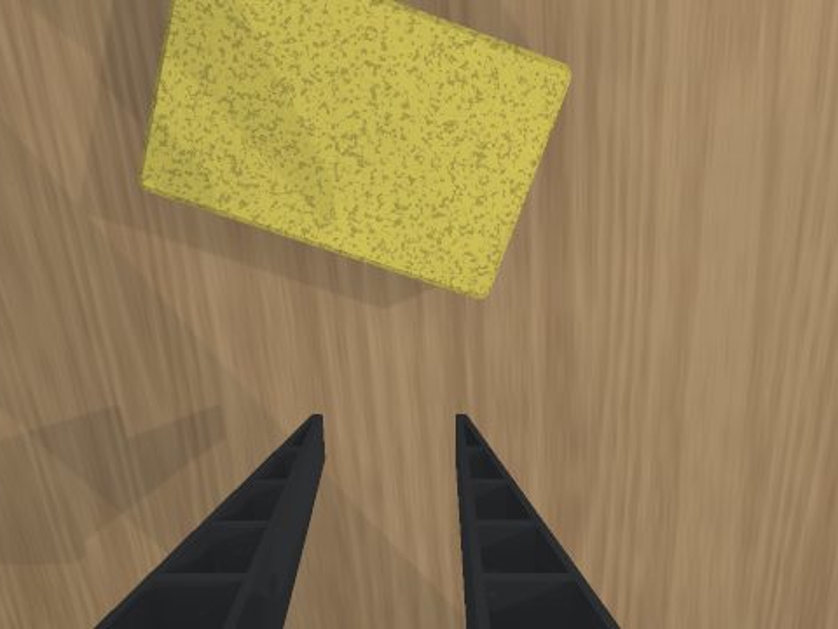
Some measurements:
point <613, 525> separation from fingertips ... 161 millimetres
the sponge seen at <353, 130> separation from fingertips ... 91 millimetres
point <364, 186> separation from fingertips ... 78 millimetres
